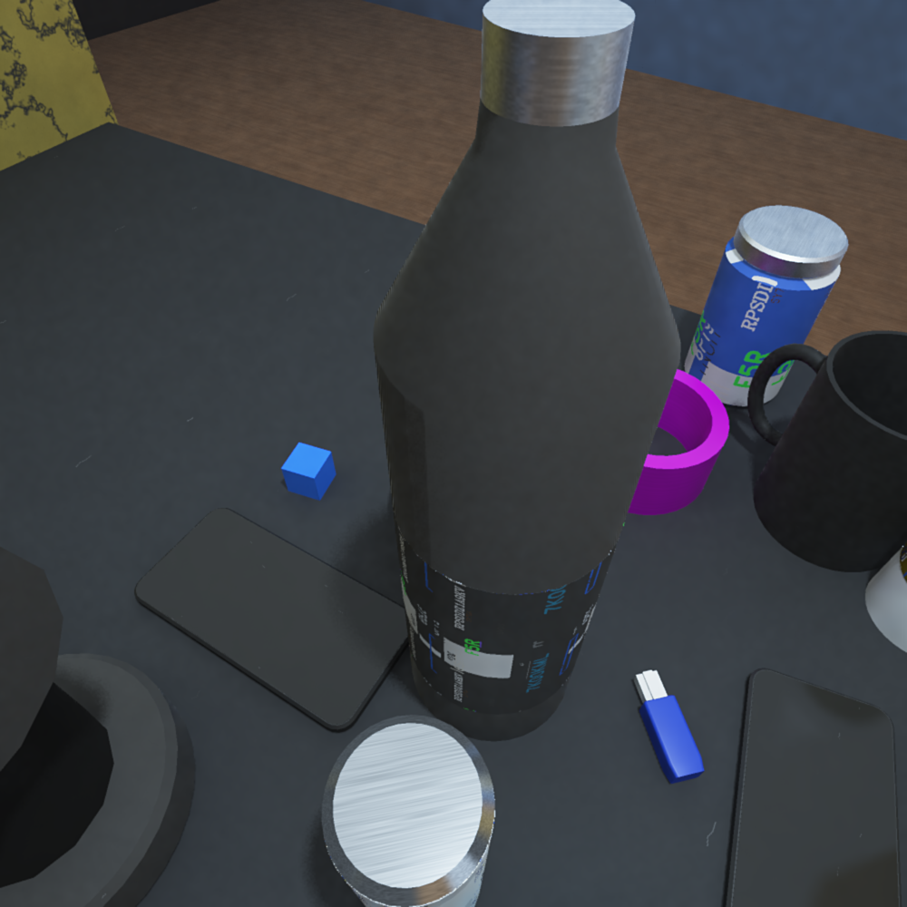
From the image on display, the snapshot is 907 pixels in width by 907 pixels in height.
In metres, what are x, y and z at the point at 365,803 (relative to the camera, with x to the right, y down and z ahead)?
(-0.026, 0.105, 0.197)

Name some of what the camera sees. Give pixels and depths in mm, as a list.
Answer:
- cube (308,471): 423 mm
- jar (765,297): 419 mm

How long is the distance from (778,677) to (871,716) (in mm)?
46

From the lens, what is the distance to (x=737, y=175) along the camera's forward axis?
2238 mm

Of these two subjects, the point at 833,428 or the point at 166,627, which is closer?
the point at 833,428

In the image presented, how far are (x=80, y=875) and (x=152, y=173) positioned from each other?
27.50 inches

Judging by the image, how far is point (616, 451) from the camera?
0.17 m

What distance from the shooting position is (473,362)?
0.515ft

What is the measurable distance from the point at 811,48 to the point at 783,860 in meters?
2.96

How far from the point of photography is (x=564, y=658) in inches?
11.09

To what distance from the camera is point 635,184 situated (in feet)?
7.21

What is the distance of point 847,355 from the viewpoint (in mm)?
381

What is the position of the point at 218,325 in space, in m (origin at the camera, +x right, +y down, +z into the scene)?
(-0.201, -0.110, 0.559)

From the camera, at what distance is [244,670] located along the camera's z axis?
13.94 inches

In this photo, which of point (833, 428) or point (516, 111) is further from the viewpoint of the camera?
point (833, 428)

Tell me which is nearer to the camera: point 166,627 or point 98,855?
point 98,855

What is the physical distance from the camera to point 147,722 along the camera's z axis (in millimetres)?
309

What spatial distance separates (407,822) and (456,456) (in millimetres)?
111
